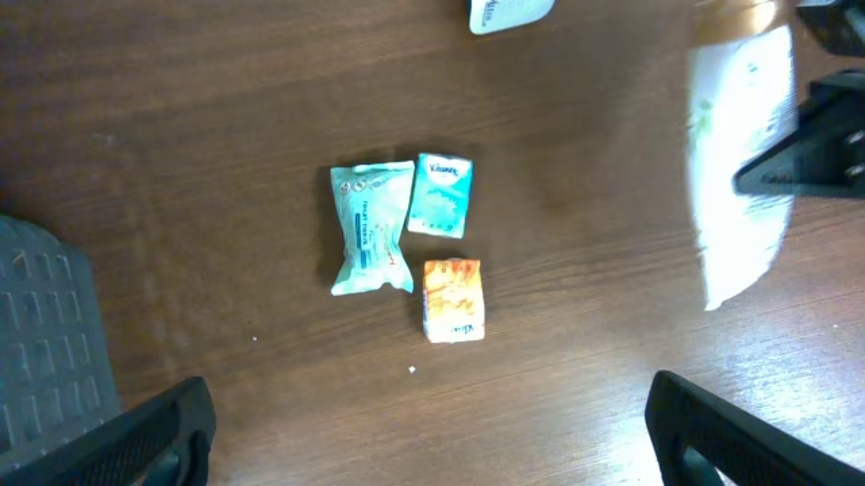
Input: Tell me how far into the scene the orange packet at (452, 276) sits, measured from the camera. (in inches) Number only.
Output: 16.0
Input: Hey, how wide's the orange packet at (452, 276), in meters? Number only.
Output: 0.056
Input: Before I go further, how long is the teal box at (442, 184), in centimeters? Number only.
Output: 7.5
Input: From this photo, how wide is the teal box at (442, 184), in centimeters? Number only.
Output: 5.1
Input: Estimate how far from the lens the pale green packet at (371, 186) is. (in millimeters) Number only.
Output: 395
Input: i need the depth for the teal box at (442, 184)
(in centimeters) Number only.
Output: 41.2
